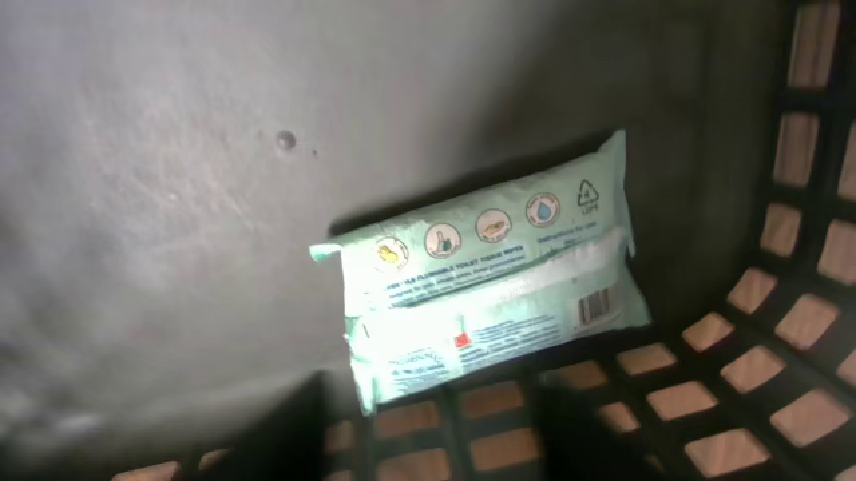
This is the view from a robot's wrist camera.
Question: With a tolerance of 0.01 m, is the gripper pointed at the wipes pack? Format: JSON
Answer: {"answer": false}

Question: Give me the range from the camera to the wipes pack. In meters, please. Format: JSON
Answer: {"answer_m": 0.16}

